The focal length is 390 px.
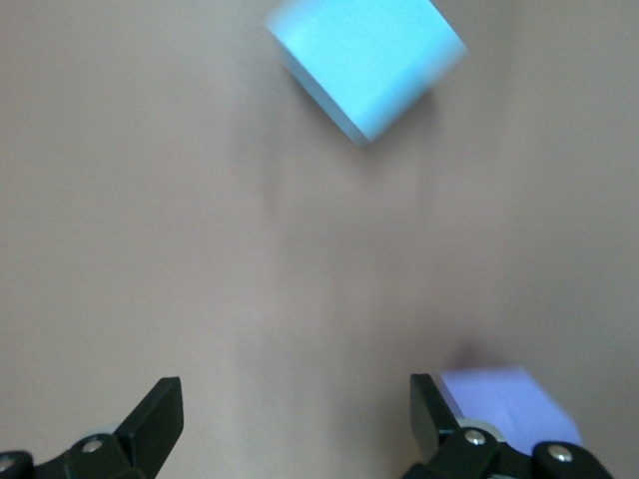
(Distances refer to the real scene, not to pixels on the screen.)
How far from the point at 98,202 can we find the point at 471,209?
0.236m

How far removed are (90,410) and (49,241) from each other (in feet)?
0.401

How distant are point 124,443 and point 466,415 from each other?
18.2 centimetres

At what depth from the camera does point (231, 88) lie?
229 millimetres

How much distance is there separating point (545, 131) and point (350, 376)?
0.201 meters

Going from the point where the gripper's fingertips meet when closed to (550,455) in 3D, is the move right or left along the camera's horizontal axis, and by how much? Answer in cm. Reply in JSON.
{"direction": "right", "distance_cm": 6.7}

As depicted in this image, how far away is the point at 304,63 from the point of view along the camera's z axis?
0.563ft

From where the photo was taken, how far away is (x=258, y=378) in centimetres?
26.5

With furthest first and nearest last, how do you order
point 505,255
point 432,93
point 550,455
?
point 505,255
point 432,93
point 550,455

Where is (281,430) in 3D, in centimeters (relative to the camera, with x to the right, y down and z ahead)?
(-2.9, 13.4, 27.1)

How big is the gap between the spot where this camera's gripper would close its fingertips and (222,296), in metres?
0.109

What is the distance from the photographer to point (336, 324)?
0.259 m

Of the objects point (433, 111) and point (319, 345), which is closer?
point (433, 111)

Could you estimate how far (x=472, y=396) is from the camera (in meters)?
0.235

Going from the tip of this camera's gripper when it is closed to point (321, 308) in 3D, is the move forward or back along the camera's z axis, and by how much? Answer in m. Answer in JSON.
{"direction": "forward", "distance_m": 0.093}

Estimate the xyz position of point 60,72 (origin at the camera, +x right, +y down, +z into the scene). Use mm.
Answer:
(-155, -100, 227)

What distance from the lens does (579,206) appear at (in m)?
0.244

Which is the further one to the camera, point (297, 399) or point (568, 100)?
point (297, 399)

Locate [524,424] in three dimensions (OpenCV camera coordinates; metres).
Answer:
(0.111, 0.101, 0.210)

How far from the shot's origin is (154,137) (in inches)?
9.23

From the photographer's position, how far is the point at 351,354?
0.861 ft

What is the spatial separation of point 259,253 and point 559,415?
0.657 ft

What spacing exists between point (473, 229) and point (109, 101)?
0.238 m

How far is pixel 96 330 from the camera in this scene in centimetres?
25.9

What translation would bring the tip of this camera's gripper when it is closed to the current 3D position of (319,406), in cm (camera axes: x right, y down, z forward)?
(0.9, 5.6, 10.4)

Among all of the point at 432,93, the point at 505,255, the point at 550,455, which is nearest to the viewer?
the point at 550,455

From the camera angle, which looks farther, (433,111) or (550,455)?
(433,111)
